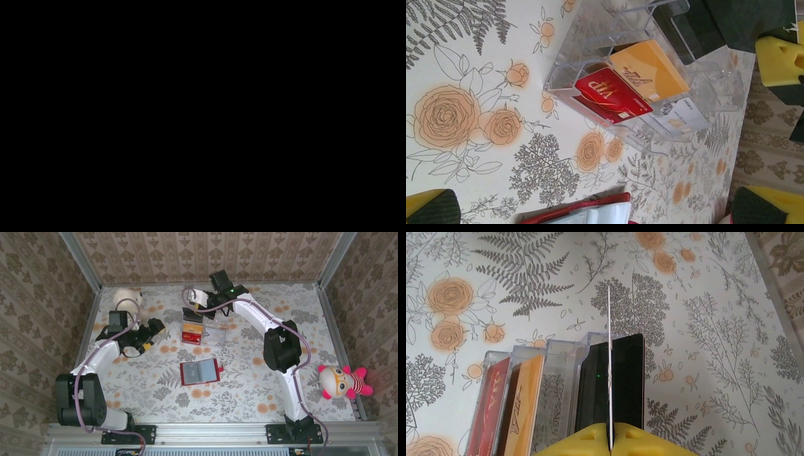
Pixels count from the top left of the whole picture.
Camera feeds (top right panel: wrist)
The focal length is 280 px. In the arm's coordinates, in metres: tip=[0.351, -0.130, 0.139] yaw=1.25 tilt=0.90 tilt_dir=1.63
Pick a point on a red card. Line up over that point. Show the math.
Red card: at (612, 96)
Going straight down, the gripper lands at: (442, 134)
Gap right in the image ≈ 0.128 m
Gap up in the image ≈ 0.012 m
Image right, in the arm's axes = (cos(yaw), sin(yaw)) = (cos(1.25), sin(1.25)) = (0.315, 0.949)
Image up, in the arm's axes = (-sin(yaw), cos(yaw)) = (-0.949, 0.315)
Move = gap right × image right + gap up × image up = 0.128 × (0.315, 0.949) + 0.012 × (-0.949, 0.315) = (0.029, 0.125) m
New position = tip + move = (0.351, -0.130) + (0.029, 0.125) = (0.380, -0.005) m
Length of the move = √(0.029² + 0.125²) = 0.128 m
Lined up to begin with (within 0.02 m)? 0.128 ≥ 0.02, so no
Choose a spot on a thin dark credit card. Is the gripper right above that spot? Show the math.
Thin dark credit card: at (750, 14)
Going straight down, the gripper lands at: (442, 134)
Gap right in the image ≈ 0.153 m
Gap up in the image ≈ 0.073 m
Image right, in the arm's axes = (cos(yaw), sin(yaw)) = (cos(1.25), sin(1.25)) = (0.315, 0.949)
Image up, in the arm's axes = (-sin(yaw), cos(yaw)) = (-0.949, 0.315)
Move = gap right × image right + gap up × image up = 0.153 × (0.315, 0.949) + 0.073 × (-0.949, 0.315) = (-0.021, 0.168) m
New position = tip + move = (0.351, -0.130) + (-0.021, 0.168) = (0.330, 0.038) m
Length of the move = √((-0.021)² + 0.168²) = 0.169 m
Lined up (within 0.02 m)? 0.169 ≥ 0.02, so no
